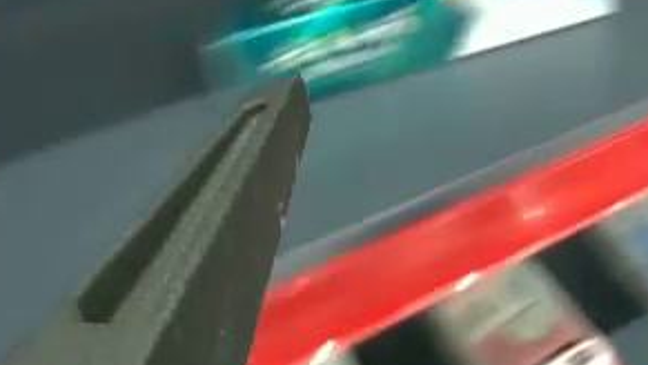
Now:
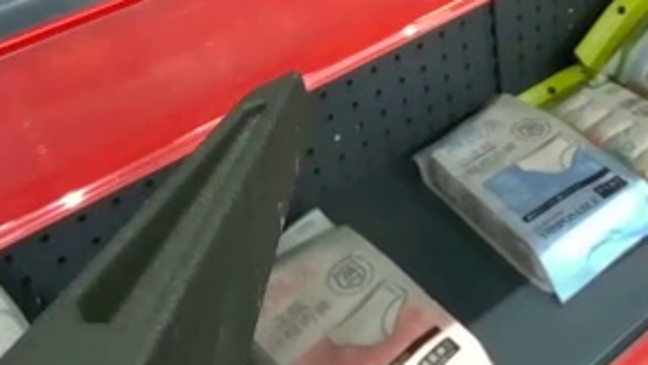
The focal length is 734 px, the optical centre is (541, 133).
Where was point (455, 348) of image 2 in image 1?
[590, 357]
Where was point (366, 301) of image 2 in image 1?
[526, 310]
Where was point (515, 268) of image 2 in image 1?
[639, 301]
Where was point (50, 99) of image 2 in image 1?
[470, 227]
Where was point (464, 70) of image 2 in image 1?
hidden
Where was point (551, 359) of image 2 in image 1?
out of view
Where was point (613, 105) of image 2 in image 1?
out of view
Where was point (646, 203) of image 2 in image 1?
out of view
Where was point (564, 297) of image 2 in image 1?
out of view
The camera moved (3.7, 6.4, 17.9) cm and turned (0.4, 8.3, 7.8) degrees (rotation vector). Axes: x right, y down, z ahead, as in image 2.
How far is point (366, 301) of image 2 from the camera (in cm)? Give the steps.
In image 1: (526, 310)
Lens distortion: small
Without the rotation = (526, 310) rotated by (-0.4, -8.3, -7.8) degrees = (444, 325)
Shift in x = 444 - 366 = 78 px
Pixels from centre = 444 - 541 = -97 px
Depth = (focal length * move right - pixels from centre * move ahead) / shift = (734 * 3.7 - (-97) * 17.9) / 78 = (2715.8 - (-1736.3)) / 78 = 4452.1 / 78 = 57.1 cm
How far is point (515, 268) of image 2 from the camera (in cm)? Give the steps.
In image 1: (639, 301)
Lens distortion: small
Without the rotation = (639, 301) rotated by (-0.4, -8.3, -7.8) degrees = (554, 297)
Shift in x = 554 - 515 = 39 px
Pixels from centre = 554 - 541 = 13 px
Depth = (focal length * move right - pixels from centre * move ahead) / shift = (734 * 3.7 - 13 * 17.9) / 39 = (2715.8 - 232.7) / 39 = 2483.1 / 39 = 63.7 cm
